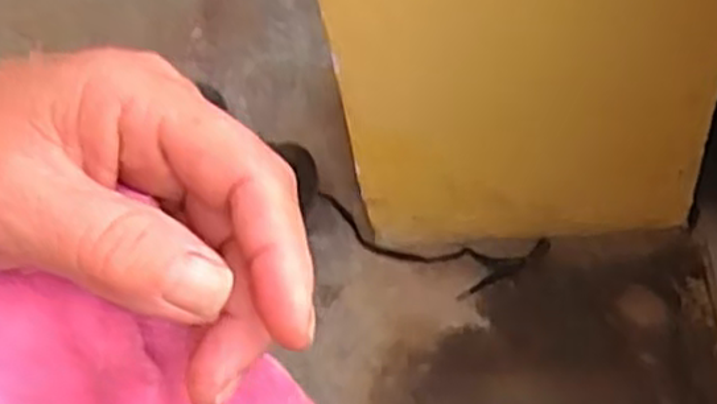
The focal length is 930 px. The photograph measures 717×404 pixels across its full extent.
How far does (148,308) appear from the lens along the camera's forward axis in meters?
0.22

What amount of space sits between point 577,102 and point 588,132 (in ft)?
0.10

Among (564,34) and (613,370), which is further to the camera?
(613,370)

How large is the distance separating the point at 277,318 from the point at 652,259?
0.53 m

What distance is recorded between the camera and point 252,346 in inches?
9.38

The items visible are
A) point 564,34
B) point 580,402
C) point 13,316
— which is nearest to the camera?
point 13,316

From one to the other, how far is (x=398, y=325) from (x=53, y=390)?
47.0 cm

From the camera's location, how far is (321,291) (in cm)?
73.6

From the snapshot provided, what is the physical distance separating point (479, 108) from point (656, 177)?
14.6 cm

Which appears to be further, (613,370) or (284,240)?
(613,370)

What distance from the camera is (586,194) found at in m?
0.68

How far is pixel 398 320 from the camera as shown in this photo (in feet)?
2.32

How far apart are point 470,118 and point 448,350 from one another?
0.17 metres

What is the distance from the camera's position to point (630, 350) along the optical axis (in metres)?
0.65

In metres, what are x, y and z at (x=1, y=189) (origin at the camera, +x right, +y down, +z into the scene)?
(-0.080, -0.003, 0.221)

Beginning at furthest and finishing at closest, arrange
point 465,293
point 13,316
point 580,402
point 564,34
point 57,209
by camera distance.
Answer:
1. point 465,293
2. point 580,402
3. point 564,34
4. point 13,316
5. point 57,209

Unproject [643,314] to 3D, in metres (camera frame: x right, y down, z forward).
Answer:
(0.214, 0.084, 0.673)

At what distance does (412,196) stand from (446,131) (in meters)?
0.07

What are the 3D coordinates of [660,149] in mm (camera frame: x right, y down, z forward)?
(213, -37, 636)

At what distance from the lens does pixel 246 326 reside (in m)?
0.24

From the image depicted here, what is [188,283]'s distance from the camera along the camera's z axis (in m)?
0.22

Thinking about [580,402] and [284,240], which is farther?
[580,402]

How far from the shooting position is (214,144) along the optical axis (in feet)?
0.75
